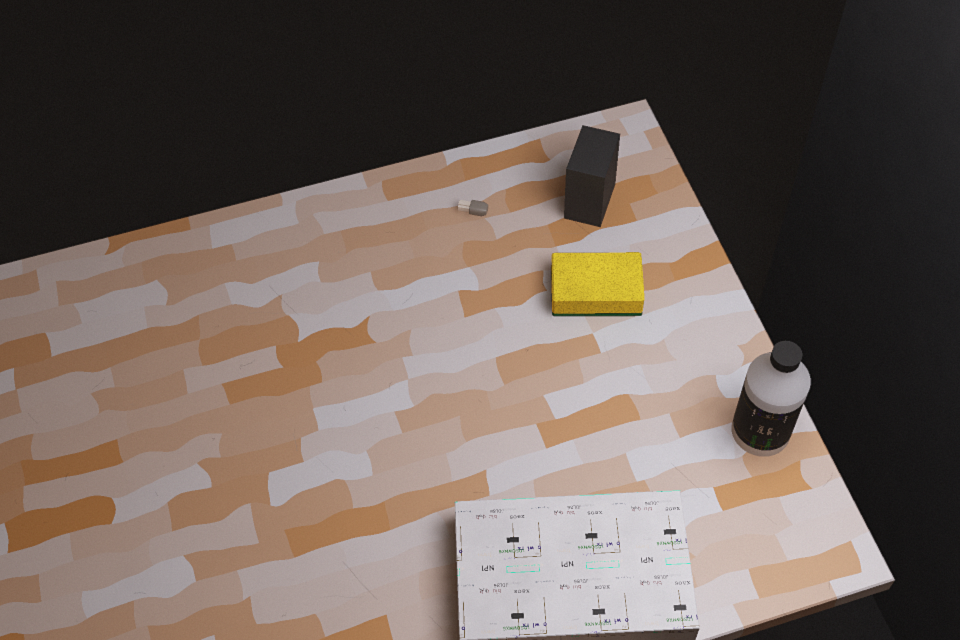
Please compute the straight-line distance between the plug at x=473, y=207 and the sponge at x=597, y=284.
(A) 0.4 feet
(B) 0.3 feet
(C) 0.7 feet
C
Looking at this photo, what's the depth of the box at x=591, y=175?
(A) 4.9 feet
(B) 9.2 feet
A
How far does the plug at x=473, y=207 lie from the point of view of this shot?
(A) 8.1 feet
(B) 20.1 feet
(C) 5.1 feet
(D) 12.8 feet
C
